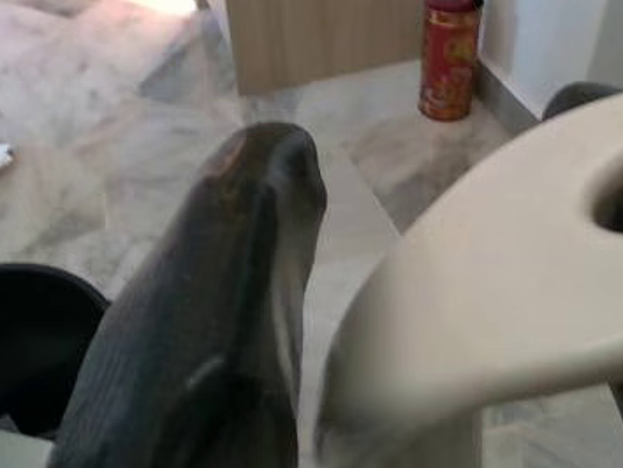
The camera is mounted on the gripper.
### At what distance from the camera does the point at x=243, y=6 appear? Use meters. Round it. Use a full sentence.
In this image, the depth of the point at x=243, y=6 is roughly 1.2 m.

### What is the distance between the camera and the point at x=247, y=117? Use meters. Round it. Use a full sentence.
From where the picture was taken, the point at x=247, y=117 is about 1.3 m away.

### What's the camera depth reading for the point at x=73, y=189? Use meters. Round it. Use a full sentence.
The point at x=73, y=189 appears at a camera distance of 1.2 m.

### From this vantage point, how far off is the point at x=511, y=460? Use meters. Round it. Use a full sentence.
The point at x=511, y=460 appears at a camera distance of 0.9 m.

